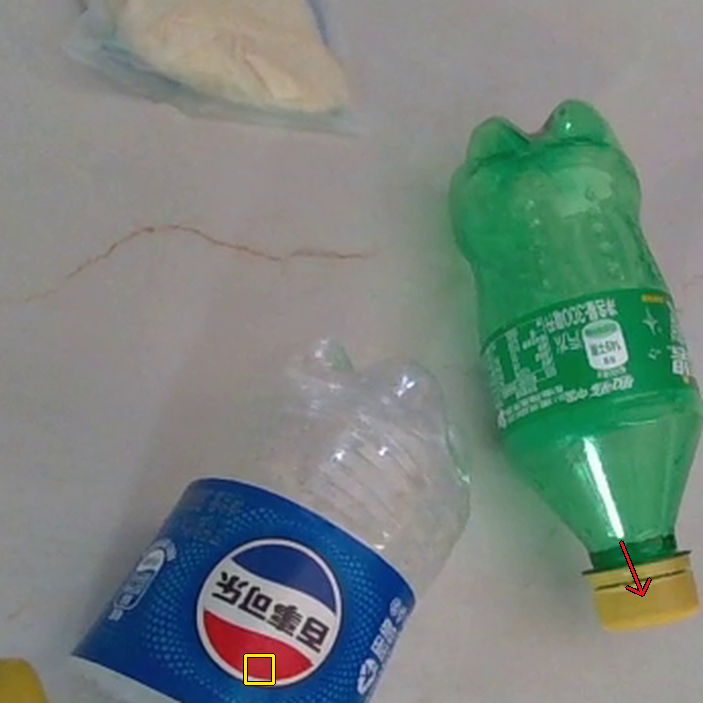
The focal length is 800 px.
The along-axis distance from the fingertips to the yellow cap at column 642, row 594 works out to 10.9 cm.
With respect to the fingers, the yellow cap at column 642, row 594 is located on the right.
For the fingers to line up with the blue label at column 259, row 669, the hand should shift 3.2 cm left.
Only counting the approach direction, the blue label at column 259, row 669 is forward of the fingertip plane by 3.6 cm.
